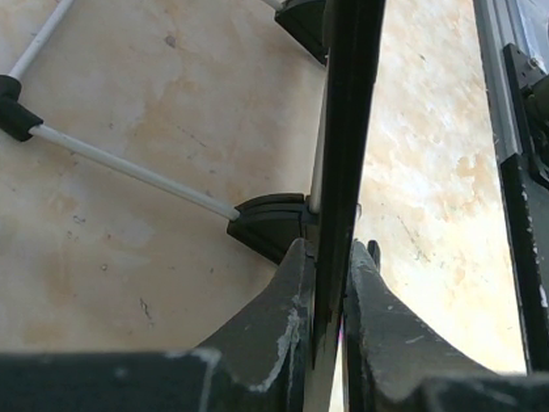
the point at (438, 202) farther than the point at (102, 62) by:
0.111m.
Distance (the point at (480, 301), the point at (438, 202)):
0.067m.
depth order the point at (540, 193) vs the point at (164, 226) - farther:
The point at (540, 193).
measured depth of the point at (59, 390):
0.035m.
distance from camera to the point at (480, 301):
0.335m.
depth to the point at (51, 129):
0.214m.
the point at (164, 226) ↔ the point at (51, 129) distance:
0.054m.
